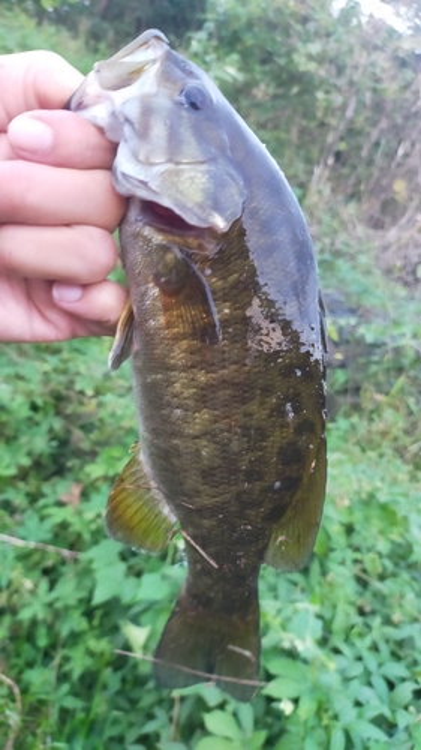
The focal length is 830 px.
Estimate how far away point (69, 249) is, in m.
0.243
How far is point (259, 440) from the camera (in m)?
0.263
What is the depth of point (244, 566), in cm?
29.3
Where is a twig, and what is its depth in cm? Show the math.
Pixel: (192, 671)
Edges: (114, 651), (264, 686)
Apparent size = sqrt((264 - 114)**2 + (686 - 651)**2) = 154 px
Actual size ~ 5.7 cm
Distance = focal length * actual size / apparent size = 830 * 5.7 / 154 = 30.7 cm
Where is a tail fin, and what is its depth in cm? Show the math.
Pixel: (209, 650)
Edges: (161, 641), (258, 659)
Apparent size = sqrt((258 - 161)**2 + (659 - 641)**2) = 99 px
Actual size ~ 3.7 cm
Distance = focal length * actual size / apparent size = 830 * 3.7 / 99 = 31.0 cm
